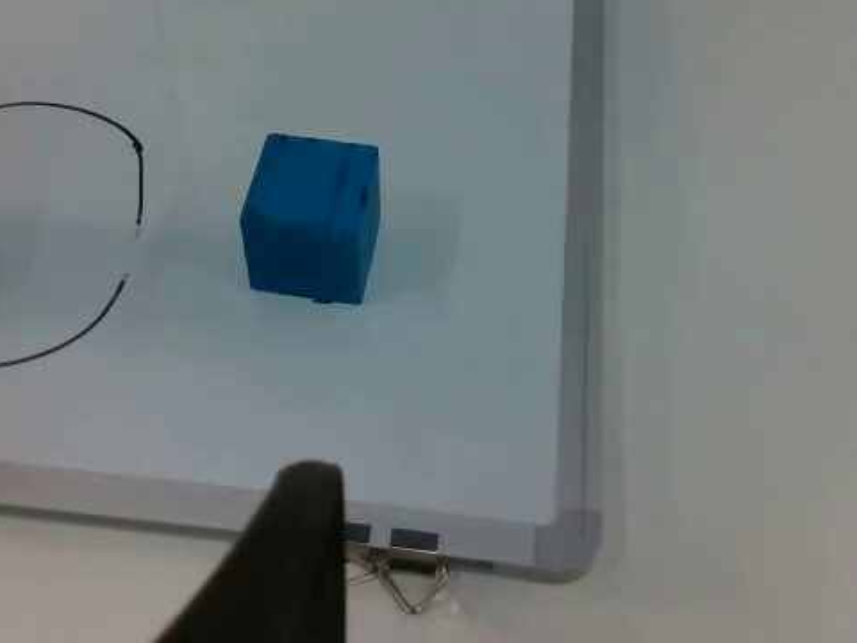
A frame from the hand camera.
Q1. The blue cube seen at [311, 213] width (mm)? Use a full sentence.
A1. The estimated width of the blue cube seen at [311, 213] is 58 mm.

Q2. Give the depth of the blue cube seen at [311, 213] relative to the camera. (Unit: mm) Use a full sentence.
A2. Seen from the camera, the blue cube seen at [311, 213] lies at a depth of 432 mm.

